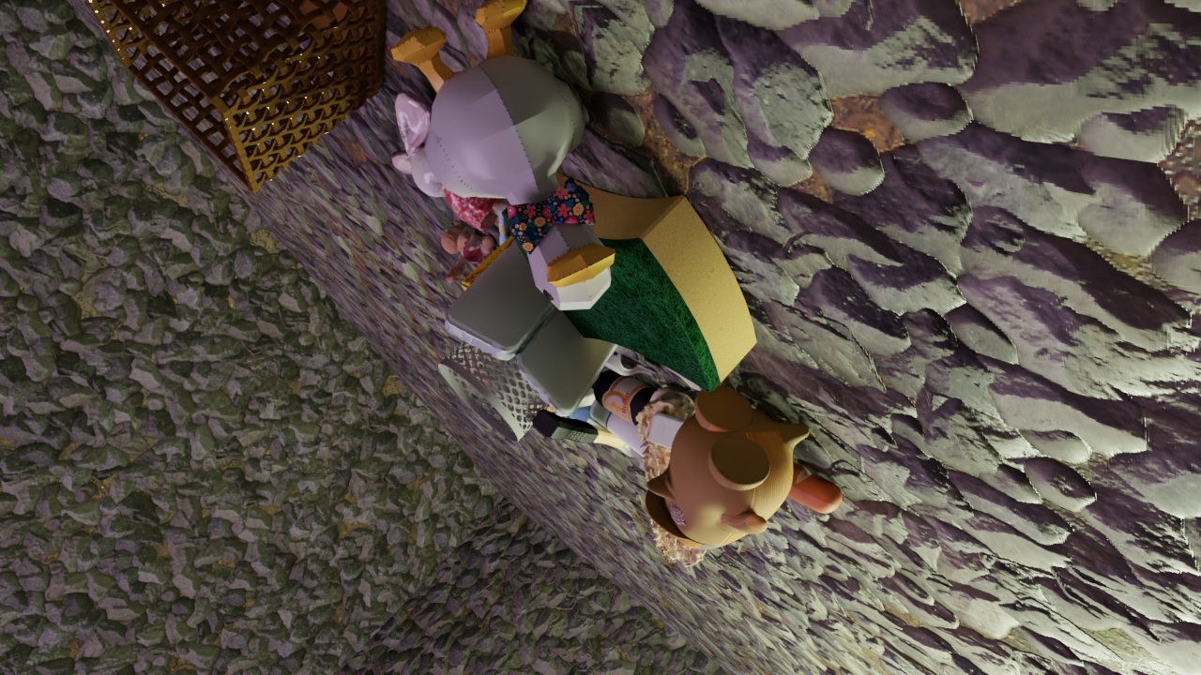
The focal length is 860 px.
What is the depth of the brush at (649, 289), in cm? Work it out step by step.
Edge pixels: (681, 195), (683, 377)
True size across the line of sight ≈ 18.8 cm
Size in the image = √((683 - 681)² + (377 - 195)²) = 182 px
Depth = focal length · true size / size in the image = 860 · 18.8 / 182 = 88.8 cm
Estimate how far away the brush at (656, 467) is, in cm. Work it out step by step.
Edge pixels: (664, 387), (678, 563)
True size across the line of sight ≈ 24.4 cm
Size in the image = √((678 - 664)² + (563 - 387)²) = 177 px
Depth = focal length · true size / size in the image = 860 · 24.4 / 177 = 118.6 cm
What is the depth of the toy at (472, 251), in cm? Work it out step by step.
Edge pixels: (459, 221), (459, 281)
True size across the line of sight ≈ 8.8 cm
Size in the image = 281 - 221 = 60 px
Depth = focal length · true size / size in the image = 860 · 8.8 / 60 = 126.1 cm
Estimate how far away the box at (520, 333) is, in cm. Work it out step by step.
Edge pixels: (470, 285), (590, 390)
True size across the line of sight ≈ 18.8 cm
Size in the image = √((590 - 470)² + (390 - 285)²) = 159 px
Depth = focal length · true size / size in the image = 860 · 18.8 / 159 = 101.7 cm
